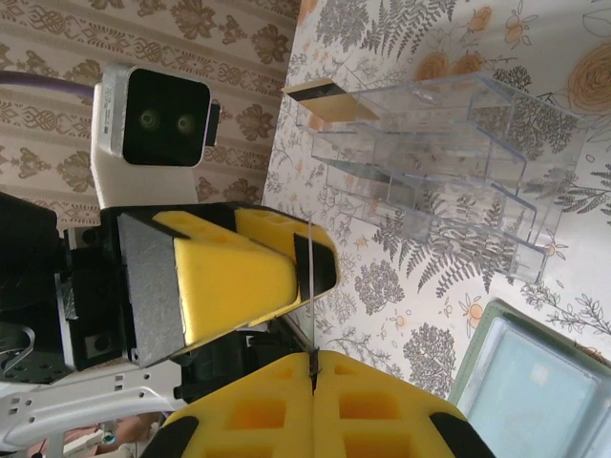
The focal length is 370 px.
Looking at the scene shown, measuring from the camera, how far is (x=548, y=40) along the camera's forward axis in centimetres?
24.1

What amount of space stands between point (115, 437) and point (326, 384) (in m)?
0.625

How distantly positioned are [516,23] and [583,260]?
6.80 inches

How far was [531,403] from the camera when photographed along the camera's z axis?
0.717ft

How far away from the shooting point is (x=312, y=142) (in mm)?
525

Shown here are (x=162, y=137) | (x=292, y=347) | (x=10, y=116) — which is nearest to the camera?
(x=162, y=137)

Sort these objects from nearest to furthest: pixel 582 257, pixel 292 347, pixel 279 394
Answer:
1. pixel 279 394
2. pixel 582 257
3. pixel 292 347

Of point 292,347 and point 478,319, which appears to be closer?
point 478,319

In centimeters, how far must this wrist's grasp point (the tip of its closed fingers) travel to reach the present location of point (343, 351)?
33.3

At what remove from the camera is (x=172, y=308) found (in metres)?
0.123

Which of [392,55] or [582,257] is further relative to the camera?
[392,55]

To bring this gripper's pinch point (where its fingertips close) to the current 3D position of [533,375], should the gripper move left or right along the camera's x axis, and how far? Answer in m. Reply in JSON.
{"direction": "right", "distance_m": 0.131}

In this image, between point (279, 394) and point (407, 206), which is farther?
point (407, 206)

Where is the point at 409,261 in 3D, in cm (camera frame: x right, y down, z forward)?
(9.0, 3.0, 33.4)

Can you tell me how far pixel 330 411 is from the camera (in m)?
0.064

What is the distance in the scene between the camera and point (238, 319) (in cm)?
12.1

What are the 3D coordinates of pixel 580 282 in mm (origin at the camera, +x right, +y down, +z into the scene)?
(156, 31, 211)

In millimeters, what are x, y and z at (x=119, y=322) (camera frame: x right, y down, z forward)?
(-81, 40, 159)

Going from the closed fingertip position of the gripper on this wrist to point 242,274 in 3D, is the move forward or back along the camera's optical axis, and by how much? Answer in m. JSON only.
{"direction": "forward", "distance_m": 0.027}

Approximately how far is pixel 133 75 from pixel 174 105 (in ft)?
0.069

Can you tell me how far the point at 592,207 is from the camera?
0.687ft

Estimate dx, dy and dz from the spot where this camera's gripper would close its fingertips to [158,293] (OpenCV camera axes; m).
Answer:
(-0.053, -0.013, 0.035)

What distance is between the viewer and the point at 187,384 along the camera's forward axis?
0.396 metres

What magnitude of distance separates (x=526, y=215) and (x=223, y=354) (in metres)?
0.331

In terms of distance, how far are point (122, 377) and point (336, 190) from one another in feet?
1.028

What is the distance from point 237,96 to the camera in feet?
2.205

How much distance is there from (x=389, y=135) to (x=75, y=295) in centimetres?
30.4
